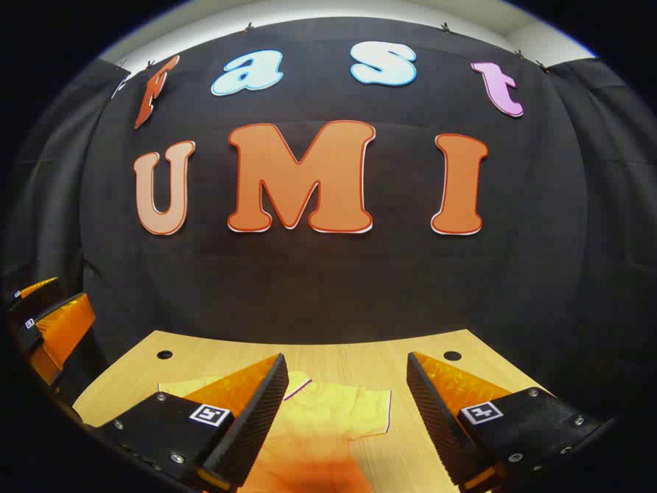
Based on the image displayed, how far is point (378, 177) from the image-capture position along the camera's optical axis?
0.541 m

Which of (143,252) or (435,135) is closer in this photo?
(435,135)

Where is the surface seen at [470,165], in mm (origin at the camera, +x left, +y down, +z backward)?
(-380, -255, -525)

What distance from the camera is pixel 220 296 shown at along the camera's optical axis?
2.026ft

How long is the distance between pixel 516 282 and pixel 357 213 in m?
0.585

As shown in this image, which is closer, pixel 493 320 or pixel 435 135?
pixel 435 135

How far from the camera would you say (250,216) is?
1.846 feet

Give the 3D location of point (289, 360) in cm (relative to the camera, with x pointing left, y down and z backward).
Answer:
(10.7, 34.0, -55.3)

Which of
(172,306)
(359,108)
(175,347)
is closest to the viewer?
(359,108)

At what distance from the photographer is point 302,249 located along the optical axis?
1.912 feet

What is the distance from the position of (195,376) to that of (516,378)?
771mm

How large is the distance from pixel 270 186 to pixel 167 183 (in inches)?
13.12

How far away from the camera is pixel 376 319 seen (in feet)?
2.063

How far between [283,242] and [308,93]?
447mm

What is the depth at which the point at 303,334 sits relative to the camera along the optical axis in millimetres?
639

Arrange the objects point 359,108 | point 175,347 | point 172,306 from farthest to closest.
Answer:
1. point 172,306
2. point 175,347
3. point 359,108

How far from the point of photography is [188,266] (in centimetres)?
60.0

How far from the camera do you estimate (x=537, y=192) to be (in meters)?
0.518

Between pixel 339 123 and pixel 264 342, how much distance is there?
718mm

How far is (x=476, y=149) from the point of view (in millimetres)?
514

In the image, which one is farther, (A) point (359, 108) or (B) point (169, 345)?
(B) point (169, 345)

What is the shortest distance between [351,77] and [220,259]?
660 mm

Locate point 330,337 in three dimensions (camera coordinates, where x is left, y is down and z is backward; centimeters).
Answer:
(-0.3, 30.1, -64.2)
